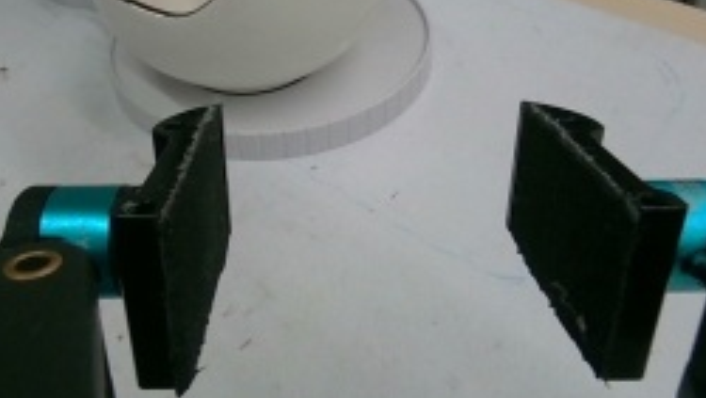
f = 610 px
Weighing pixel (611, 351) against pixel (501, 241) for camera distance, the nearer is pixel (611, 351).
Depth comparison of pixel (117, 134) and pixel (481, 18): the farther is pixel (481, 18).
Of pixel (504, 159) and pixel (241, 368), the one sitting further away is pixel (504, 159).
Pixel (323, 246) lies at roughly 0.24 metres from the camera.
